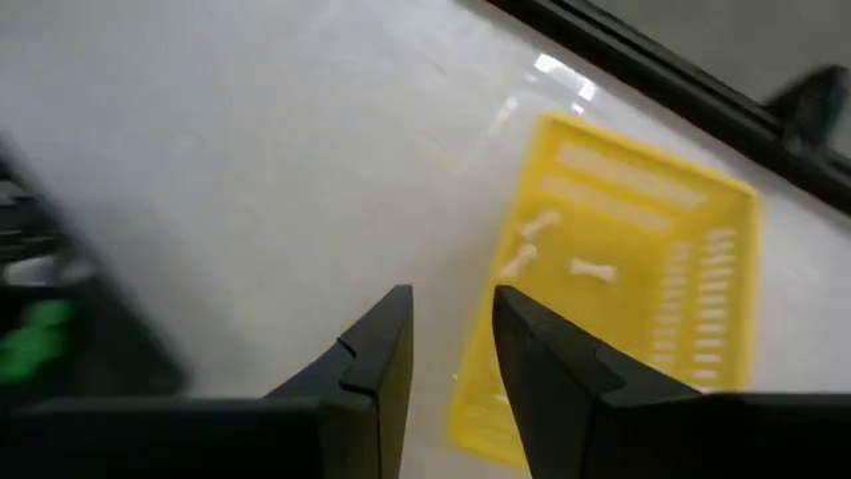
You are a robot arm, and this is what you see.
tcp to the yellow basket at column 638, row 266 along the approach axis, how far
Options: 5.5 centimeters | 12.4 centimeters | 18.6 centimeters | 8.2 centimeters
12.4 centimeters
Is the gripper to the left of the yellow basket at column 638, row 266 in the image?
Options: No | Yes
Yes
